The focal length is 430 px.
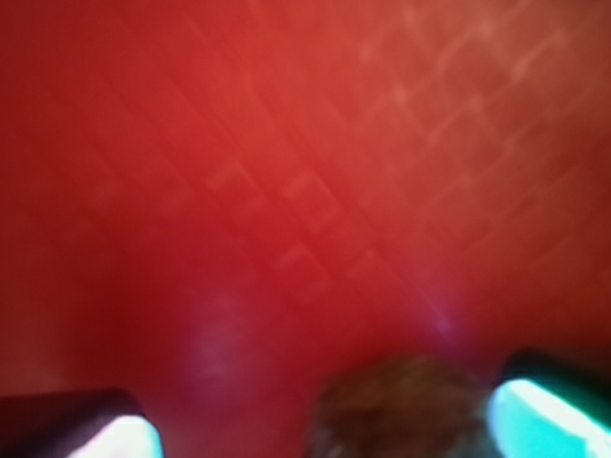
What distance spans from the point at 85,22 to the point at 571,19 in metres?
0.07

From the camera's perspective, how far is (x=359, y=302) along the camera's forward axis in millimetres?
66

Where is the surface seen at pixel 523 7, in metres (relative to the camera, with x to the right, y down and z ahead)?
(0.031, -0.032, 0.060)

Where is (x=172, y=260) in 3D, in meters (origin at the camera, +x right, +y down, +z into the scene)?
(-0.021, 0.005, 0.067)

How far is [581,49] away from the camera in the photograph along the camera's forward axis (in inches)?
2.35

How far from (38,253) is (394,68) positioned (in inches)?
2.45

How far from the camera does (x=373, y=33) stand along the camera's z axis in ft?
0.20

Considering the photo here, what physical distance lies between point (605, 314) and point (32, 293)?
9.2 cm

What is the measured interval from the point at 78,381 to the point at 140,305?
0.02 metres

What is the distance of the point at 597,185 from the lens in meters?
0.06

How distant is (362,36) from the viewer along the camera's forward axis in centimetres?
6.2

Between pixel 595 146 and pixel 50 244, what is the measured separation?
8.5cm

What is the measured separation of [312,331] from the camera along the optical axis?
0.220 feet

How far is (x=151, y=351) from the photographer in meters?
0.07

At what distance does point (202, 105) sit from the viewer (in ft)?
0.21

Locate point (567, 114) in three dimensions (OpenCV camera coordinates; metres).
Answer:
(0.038, -0.017, 0.061)

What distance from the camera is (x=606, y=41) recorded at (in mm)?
59
